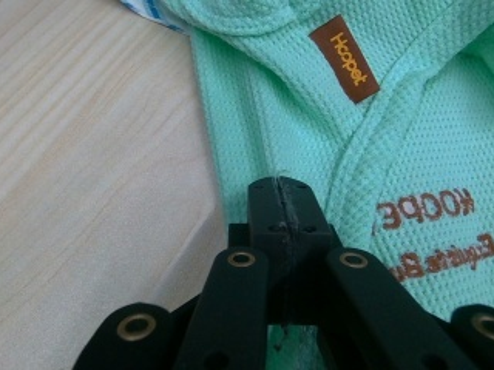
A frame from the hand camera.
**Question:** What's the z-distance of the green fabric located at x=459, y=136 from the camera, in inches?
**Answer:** 4.6 inches

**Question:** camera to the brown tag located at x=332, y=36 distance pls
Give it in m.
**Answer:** 0.126 meters

